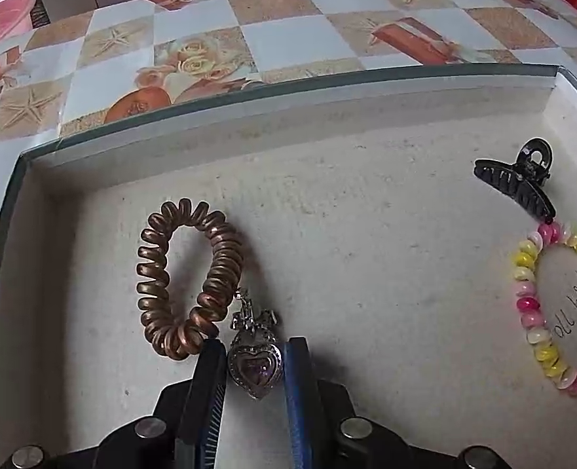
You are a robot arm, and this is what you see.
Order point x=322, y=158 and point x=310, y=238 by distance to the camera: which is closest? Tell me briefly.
Closer: point x=310, y=238
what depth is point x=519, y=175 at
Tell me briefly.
6.1 inches, roughly.
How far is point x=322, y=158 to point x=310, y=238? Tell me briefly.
roughly 1.7 inches
